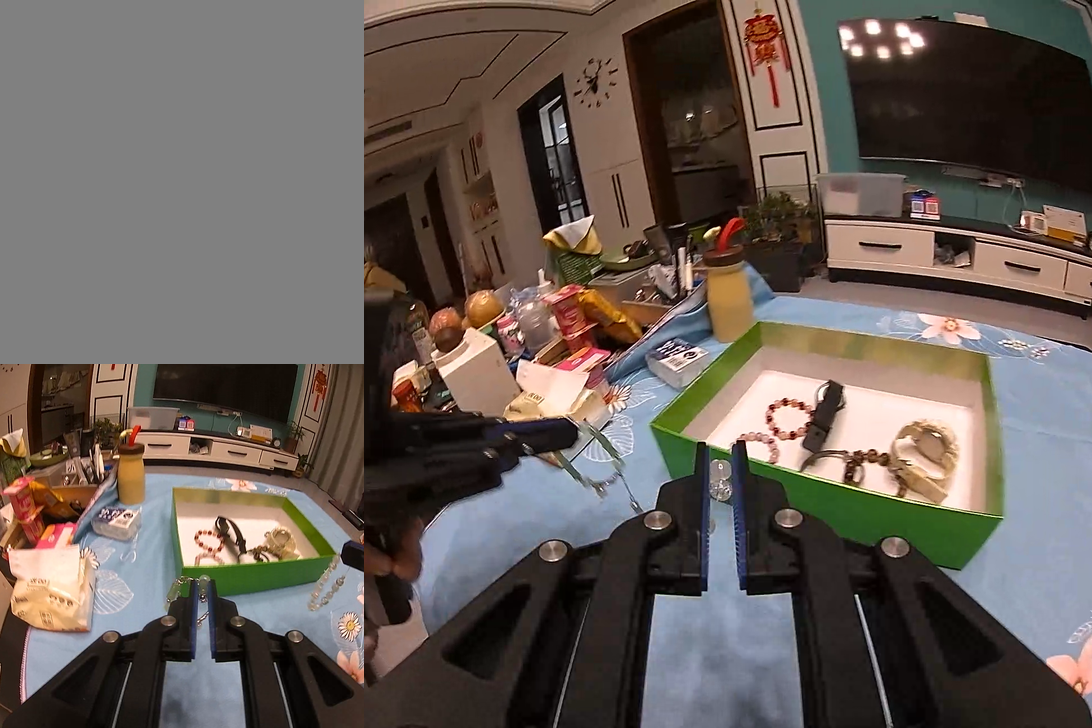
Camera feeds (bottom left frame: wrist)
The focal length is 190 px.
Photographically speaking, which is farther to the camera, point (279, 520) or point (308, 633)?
point (279, 520)

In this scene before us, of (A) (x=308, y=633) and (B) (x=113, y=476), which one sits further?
(B) (x=113, y=476)

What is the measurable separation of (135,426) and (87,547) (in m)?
0.289

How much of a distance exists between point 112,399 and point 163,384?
1.843 ft

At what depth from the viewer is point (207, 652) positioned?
0.204 metres

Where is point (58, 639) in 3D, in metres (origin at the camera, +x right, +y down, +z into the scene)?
(-0.169, 0.126, 0.186)

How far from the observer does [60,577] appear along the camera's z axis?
0.642 feet

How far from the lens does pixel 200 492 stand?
366 millimetres

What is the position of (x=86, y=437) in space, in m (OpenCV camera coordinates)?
(-0.256, -0.273, 0.376)

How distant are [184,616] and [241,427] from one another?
233.7cm

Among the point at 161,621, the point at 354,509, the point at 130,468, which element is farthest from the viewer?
the point at 354,509

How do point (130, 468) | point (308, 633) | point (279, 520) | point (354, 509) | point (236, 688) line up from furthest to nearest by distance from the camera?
point (354, 509)
point (279, 520)
point (130, 468)
point (308, 633)
point (236, 688)

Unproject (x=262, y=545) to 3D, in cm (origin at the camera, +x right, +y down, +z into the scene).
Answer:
(16.4, 0.0, 35.8)

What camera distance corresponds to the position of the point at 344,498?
1.690 meters

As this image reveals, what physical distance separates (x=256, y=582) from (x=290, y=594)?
84mm

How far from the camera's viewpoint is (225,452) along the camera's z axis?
1778 mm

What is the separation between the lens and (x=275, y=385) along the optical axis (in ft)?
4.521

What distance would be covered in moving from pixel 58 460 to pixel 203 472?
1.642m

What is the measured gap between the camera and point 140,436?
1.538 m

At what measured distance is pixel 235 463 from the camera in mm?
1874

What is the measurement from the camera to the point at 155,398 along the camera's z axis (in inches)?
58.58

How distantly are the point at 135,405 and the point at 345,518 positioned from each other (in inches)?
106.98

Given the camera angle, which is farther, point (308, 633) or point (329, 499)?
point (329, 499)
